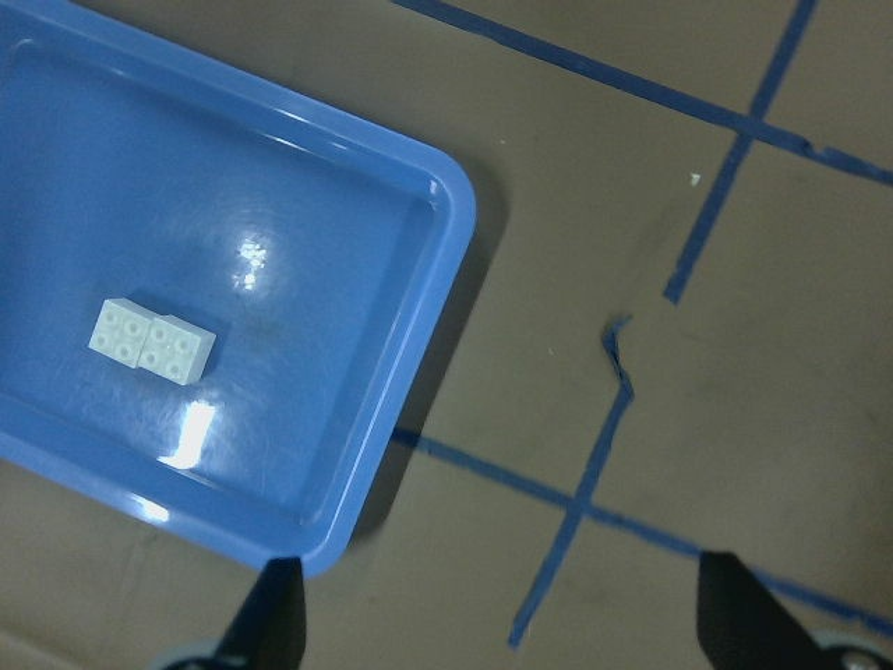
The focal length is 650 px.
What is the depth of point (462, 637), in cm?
40.9
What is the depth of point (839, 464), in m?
0.372
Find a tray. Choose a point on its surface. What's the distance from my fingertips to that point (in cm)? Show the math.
Where the fingertips would meet: at (497, 568), depth ≈ 16.0 cm
Tray: at (172, 182), depth ≈ 39.7 cm
Forward = object depth − fingertip depth = 39.7 − 16.0 = 23.7 cm
Right of the fingertips ≈ -18.1 cm
Down from the fingertips ≈ -15.1 cm
Straight-line distance = √(forward² + right² + down²) = √(23.7² + (-18.1)² + (-15.1)²) = 33.4 cm
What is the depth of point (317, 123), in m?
0.352
